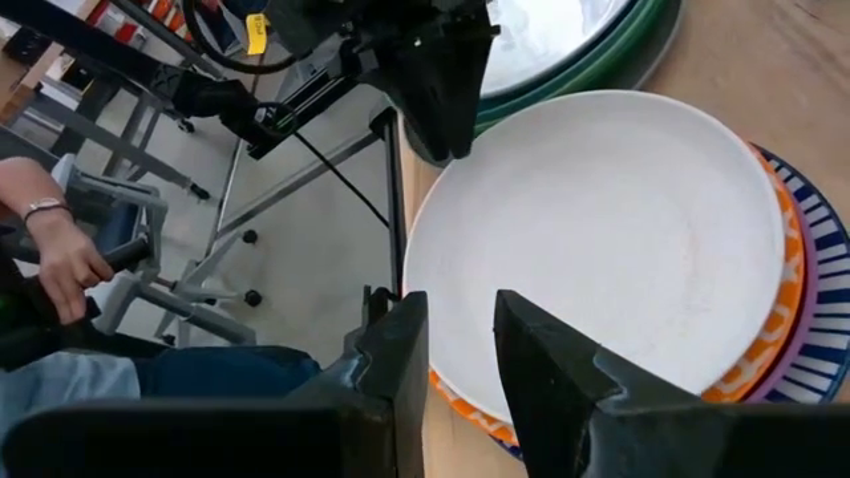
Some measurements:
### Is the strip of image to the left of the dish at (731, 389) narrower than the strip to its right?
No

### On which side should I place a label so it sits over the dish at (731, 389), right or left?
Right

